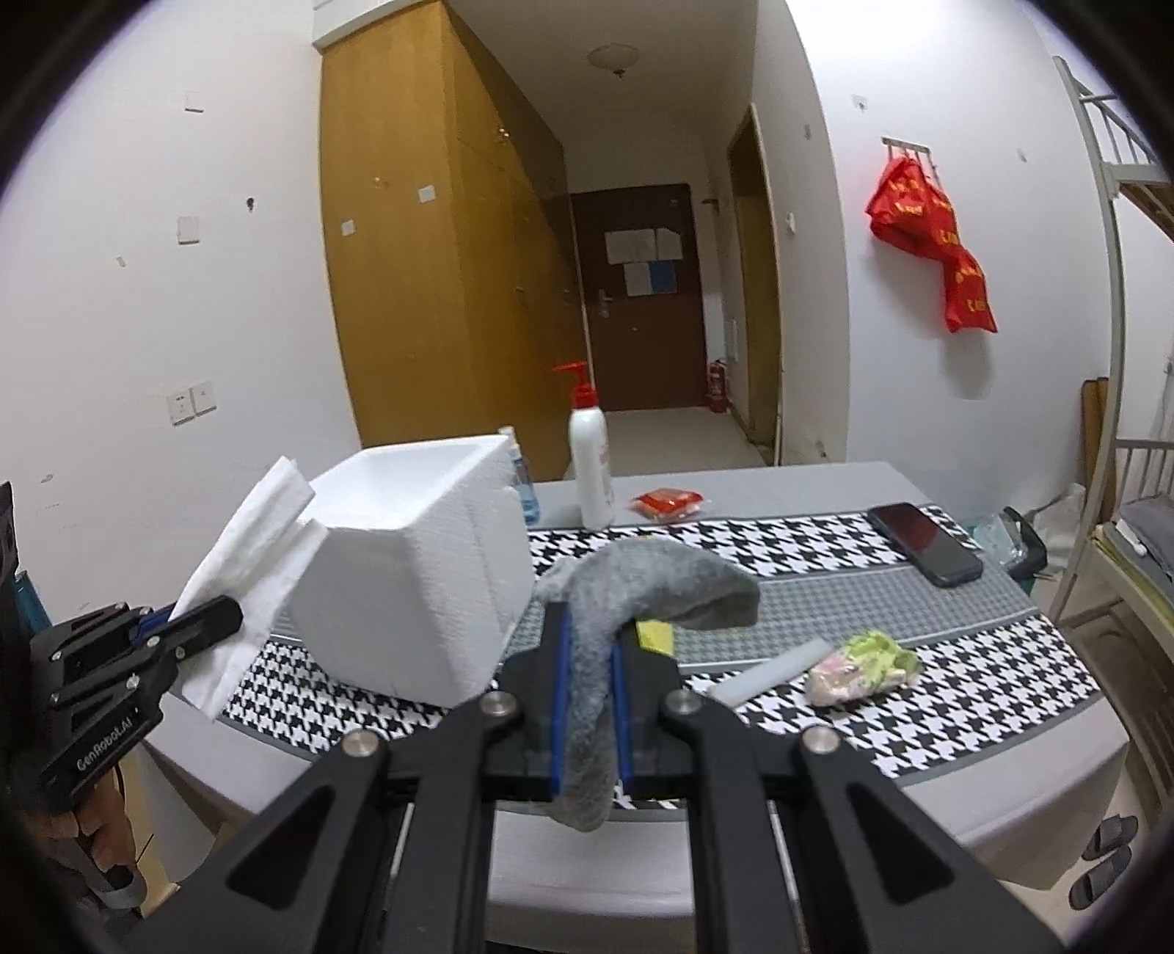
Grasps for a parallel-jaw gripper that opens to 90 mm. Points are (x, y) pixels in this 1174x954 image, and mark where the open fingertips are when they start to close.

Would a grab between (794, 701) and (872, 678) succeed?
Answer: No

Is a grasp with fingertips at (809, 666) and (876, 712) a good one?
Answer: Yes

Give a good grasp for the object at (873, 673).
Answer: [[834, 648], [892, 707]]

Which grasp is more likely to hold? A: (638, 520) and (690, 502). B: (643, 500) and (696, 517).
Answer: B

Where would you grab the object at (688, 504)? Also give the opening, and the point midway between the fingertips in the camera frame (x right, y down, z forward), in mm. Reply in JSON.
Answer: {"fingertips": [[638, 513], [708, 506]], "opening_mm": 90, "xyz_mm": [108, 13, 562]}

